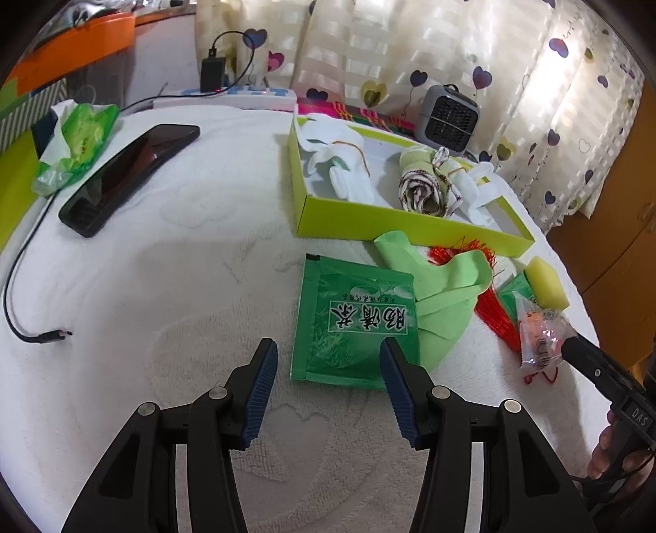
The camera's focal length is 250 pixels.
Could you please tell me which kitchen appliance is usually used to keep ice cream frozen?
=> A freezer
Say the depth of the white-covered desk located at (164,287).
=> 129 mm.
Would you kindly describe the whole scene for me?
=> A table with a white cover holds a phone, a loose cable, a green packet and an open box with gloves and rolled cloth in it. Behind it hangs a pale curtain with a heart pattern, and there is a wooden cabinet to the right. Black gripper jaws reach in from the bottom of the view.
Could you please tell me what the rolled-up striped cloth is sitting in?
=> A shallow yellow-green box
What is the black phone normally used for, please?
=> It is normally used for making calls, sending messages and going online.
